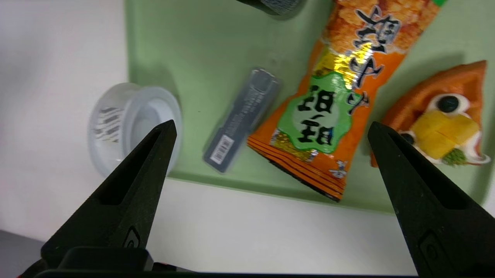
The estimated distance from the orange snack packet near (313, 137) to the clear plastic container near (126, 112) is 16.5 centimetres.
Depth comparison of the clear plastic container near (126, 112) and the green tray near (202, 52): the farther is the green tray.
